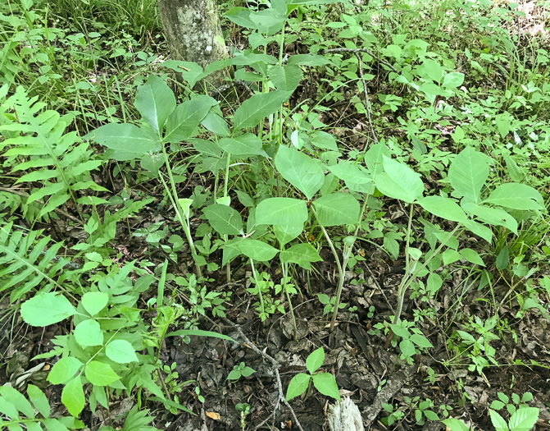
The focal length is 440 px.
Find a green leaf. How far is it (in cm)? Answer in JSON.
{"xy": [126, 140], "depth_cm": 103.7}
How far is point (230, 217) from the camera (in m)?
1.172
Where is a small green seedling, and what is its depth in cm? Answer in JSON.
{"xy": [317, 378], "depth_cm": 103.3}
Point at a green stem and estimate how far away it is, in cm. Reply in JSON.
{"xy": [414, 276], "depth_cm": 109.5}
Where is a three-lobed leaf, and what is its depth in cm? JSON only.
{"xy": [155, 103], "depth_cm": 106.0}
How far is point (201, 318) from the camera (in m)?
1.283
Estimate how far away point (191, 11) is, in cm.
154.0
